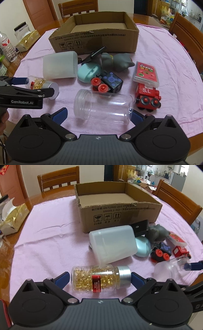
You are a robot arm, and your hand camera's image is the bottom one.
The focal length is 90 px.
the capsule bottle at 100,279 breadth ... 3.8 cm
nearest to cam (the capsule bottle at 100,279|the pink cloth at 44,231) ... the capsule bottle
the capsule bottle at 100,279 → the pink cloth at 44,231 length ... 22.4 cm
